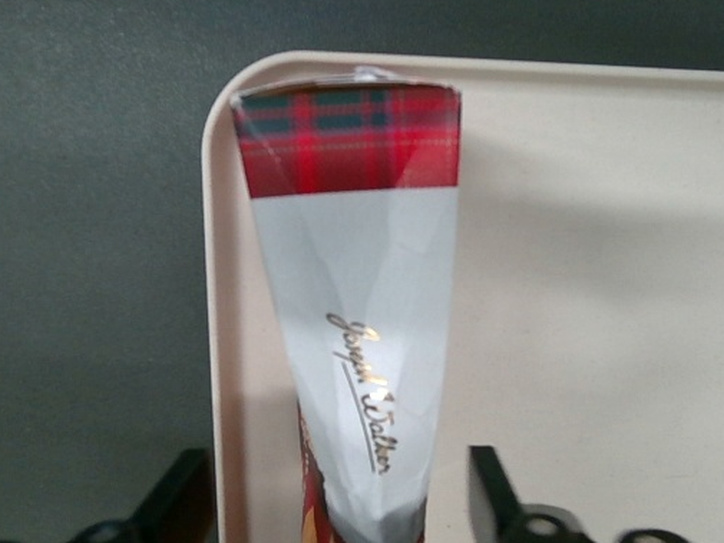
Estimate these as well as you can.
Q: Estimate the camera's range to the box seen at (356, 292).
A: 9.6 centimetres
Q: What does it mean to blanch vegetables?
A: Boil briefly, then cool in ice water
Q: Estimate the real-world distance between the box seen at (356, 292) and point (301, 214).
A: 1.6 centimetres
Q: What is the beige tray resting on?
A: A dark grey surface
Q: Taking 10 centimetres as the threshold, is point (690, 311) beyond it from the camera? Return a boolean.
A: True
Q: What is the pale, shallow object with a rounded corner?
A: A tray
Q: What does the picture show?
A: A white and red tartan package with gold signature lettering lies in a beige tray on a dark surface, with black gripper parts at the bottom edge.
